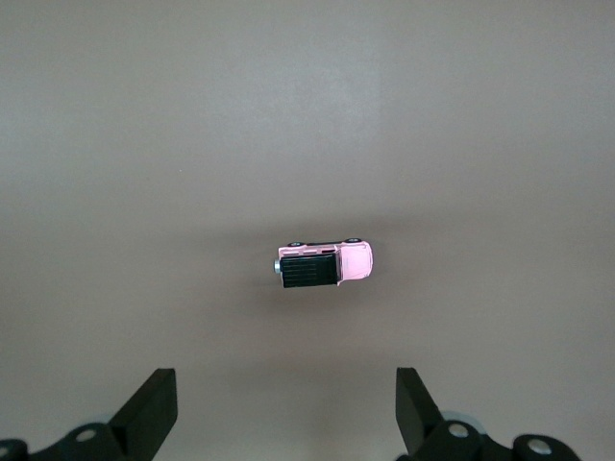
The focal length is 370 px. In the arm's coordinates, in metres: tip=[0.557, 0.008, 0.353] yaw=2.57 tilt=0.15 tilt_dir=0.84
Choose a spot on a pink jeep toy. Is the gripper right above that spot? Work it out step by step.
Pink jeep toy: at (330, 263)
Spot straight below the gripper: (308, 218)
Error right in the image: about 0.026 m
Error up in the image: about -0.040 m
Image right, in the arm's axes = (cos(yaw), sin(yaw)) = (cos(2.57), sin(2.57)) = (-0.841, 0.541)
Image up, in the arm's axes = (-sin(yaw), cos(yaw)) = (-0.541, -0.841)
Move = error right * image right + error up * image up = 0.026 * (-0.841, 0.541) + (-0.040) * (-0.541, -0.841) = (0.000, 0.048) m
Target = tip + move = (0.557, 0.008) + (0.000, 0.048) = (0.557, 0.056) m
Length of the move = sqrt(0.000^2 + 0.048^2) = 0.048 m
Lined up (within 0.02 m)? 0.048 >= 0.02, so no
